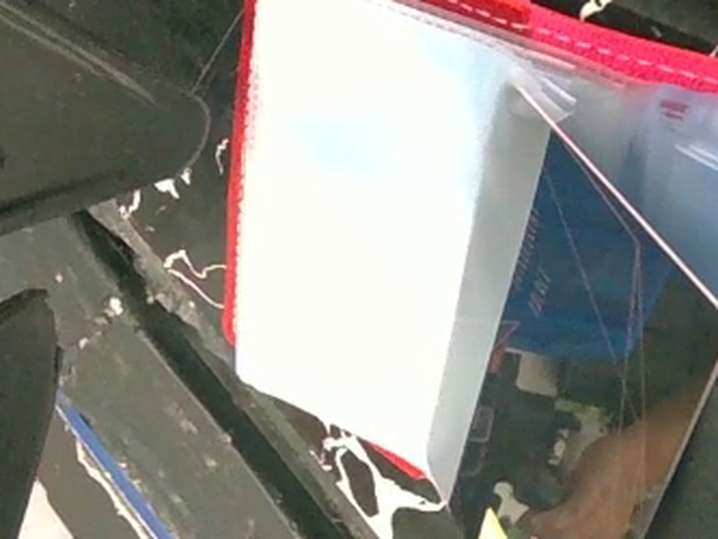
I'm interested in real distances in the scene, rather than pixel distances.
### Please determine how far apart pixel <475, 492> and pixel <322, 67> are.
The distance is about 7.7cm.

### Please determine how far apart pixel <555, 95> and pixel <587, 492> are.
The distance is about 5.6cm.

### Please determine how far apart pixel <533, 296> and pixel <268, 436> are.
The distance is about 12.2cm.

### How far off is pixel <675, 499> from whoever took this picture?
It's roughly 11.3cm from the lens.

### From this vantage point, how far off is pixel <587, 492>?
13.1cm, roughly.

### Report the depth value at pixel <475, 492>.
I'd estimate 16.1cm.

